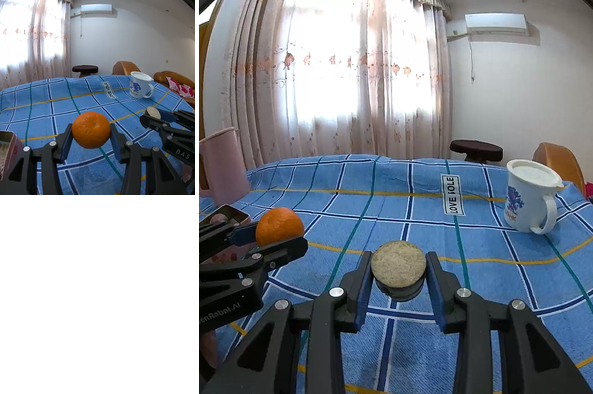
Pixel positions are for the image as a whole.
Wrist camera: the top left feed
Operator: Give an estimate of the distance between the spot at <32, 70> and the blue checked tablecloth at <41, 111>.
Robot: 117.2 cm
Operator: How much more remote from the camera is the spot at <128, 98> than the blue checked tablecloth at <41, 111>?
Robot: 11.5 cm
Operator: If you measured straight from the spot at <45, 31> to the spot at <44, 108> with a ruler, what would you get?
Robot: 164.6 cm
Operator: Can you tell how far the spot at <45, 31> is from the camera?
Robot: 110.4 cm
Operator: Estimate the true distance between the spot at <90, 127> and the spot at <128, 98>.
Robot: 30.7 cm
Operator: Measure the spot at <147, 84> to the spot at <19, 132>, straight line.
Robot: 46.2 cm
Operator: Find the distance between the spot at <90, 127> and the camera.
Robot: 9.1 cm
